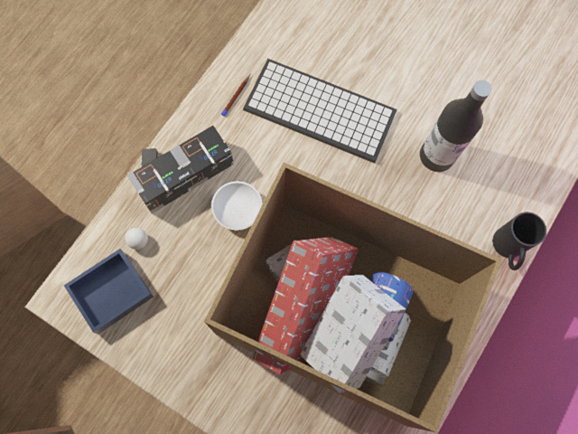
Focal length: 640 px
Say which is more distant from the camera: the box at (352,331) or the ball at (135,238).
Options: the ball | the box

the ball

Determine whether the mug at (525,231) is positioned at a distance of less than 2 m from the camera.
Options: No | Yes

Yes

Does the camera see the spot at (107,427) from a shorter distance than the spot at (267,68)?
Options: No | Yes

No

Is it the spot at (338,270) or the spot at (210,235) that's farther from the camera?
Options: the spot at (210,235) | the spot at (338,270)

the spot at (210,235)

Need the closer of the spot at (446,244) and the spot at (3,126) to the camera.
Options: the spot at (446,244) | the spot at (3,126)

the spot at (446,244)

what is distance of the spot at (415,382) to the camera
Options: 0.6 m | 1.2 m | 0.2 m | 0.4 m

1.2 m

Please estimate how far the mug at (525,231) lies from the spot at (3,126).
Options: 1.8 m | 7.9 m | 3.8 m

1.8 m

